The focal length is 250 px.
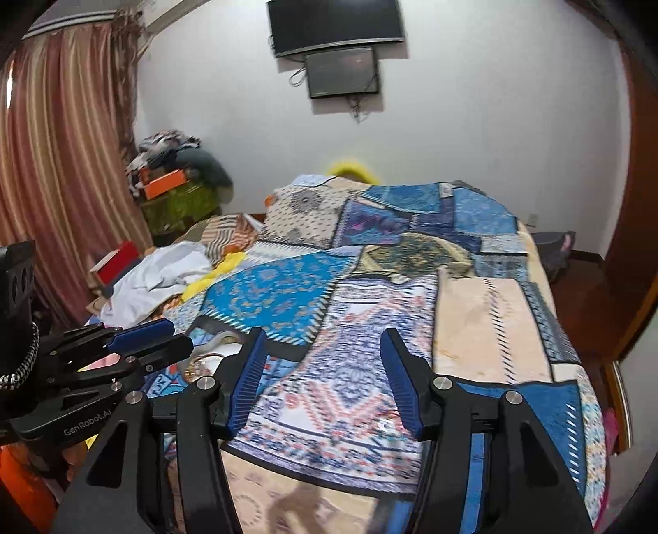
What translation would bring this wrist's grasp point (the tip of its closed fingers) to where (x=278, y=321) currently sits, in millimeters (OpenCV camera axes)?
(-65, 38, 250)

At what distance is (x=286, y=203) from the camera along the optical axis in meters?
0.727

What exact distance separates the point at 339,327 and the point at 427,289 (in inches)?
5.17

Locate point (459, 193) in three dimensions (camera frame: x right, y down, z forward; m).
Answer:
(0.450, -0.255, 0.707)

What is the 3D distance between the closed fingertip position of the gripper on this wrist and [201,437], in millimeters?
83

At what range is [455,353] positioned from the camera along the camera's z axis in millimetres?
255

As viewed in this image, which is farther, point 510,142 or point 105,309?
point 510,142

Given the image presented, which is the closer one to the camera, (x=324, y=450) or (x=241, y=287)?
(x=324, y=450)

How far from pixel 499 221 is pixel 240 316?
70.3 cm

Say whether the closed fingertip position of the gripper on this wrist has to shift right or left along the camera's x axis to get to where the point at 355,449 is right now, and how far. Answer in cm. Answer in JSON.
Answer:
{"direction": "right", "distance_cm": 2.8}

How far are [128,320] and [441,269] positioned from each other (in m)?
0.869

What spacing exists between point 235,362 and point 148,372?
89 millimetres

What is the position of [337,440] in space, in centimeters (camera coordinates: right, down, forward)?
(1.5, 14.7, 18.6)

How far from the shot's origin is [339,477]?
5.84 inches

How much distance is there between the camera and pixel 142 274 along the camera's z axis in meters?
0.778

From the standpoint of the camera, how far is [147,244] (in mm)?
1586

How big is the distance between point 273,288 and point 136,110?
7.482 ft

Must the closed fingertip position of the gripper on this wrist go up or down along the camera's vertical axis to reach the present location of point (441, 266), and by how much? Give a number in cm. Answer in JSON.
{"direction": "up", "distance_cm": 4.8}

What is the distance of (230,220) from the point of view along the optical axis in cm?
114.2

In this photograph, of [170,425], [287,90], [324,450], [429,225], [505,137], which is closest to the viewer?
[170,425]

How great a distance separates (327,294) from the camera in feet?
1.298

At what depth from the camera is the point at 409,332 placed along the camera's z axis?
10.87 inches

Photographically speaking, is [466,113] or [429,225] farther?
[466,113]

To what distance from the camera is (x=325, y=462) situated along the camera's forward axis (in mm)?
165

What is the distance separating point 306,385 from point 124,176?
1983 millimetres

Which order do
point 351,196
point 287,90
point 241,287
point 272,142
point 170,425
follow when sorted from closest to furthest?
point 170,425, point 241,287, point 351,196, point 287,90, point 272,142

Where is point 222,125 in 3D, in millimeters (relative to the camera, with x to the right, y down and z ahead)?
(-685, -1023, 1466)
